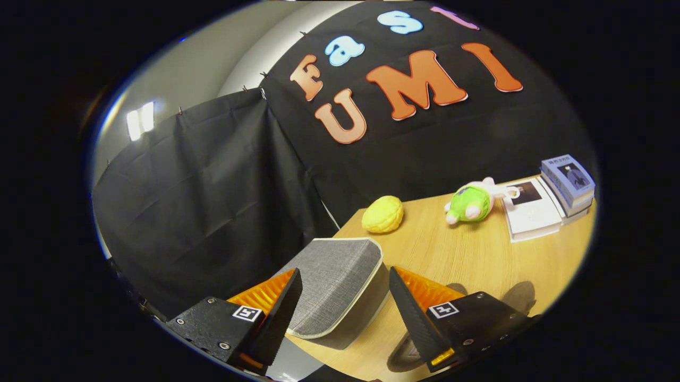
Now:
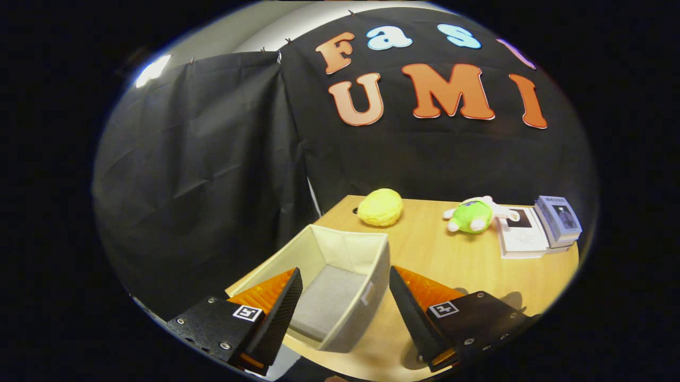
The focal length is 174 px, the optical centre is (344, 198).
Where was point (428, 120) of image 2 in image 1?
[409, 119]
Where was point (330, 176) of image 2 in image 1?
[340, 195]
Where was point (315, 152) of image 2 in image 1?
[323, 175]
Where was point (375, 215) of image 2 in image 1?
[376, 223]
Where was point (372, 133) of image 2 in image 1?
[365, 147]
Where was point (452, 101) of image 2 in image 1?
[421, 93]
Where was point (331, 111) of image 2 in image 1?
[323, 135]
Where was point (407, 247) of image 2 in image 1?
[409, 249]
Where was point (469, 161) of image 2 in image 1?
[460, 148]
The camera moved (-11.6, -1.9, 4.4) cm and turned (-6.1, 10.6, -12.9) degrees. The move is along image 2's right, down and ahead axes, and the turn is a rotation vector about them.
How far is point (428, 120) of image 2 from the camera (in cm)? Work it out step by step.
Same point in image 1: (409, 119)
Lens distortion: too large to triangulate
Depth by eye ≈ 61.3 cm
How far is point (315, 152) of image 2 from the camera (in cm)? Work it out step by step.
Same point in image 1: (323, 175)
Lens distortion: too large to triangulate
Depth by eye ≈ 105.2 cm
